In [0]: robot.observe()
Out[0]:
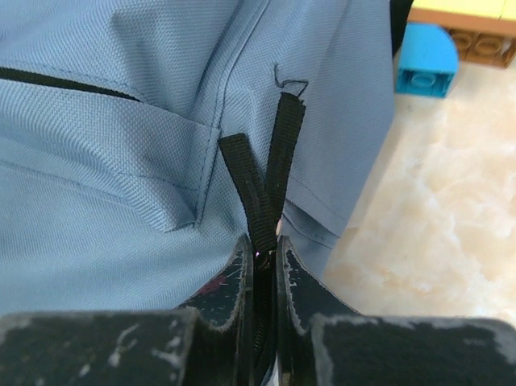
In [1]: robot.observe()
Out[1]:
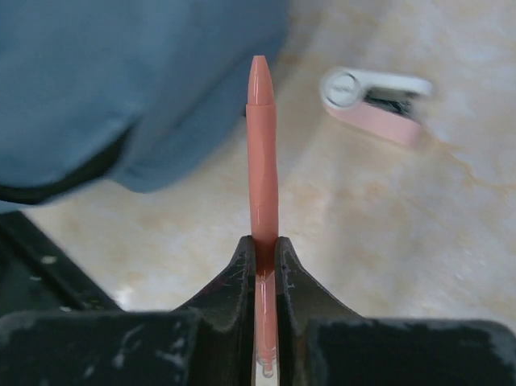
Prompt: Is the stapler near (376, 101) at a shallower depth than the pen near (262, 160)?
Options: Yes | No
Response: No

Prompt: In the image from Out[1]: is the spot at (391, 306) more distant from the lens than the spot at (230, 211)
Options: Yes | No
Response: No

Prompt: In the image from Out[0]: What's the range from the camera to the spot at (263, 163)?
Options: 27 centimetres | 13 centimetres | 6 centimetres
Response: 13 centimetres

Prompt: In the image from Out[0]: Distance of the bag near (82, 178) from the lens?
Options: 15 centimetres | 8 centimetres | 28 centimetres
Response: 15 centimetres

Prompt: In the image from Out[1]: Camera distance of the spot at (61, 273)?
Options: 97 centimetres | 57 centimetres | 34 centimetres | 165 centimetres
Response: 34 centimetres

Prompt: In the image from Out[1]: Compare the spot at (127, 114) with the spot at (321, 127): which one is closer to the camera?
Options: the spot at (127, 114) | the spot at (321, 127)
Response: the spot at (127, 114)

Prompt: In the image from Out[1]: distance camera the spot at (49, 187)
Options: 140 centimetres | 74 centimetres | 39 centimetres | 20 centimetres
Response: 20 centimetres

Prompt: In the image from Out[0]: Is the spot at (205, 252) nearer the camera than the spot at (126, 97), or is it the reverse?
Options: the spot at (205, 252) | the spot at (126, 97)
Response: the spot at (126, 97)

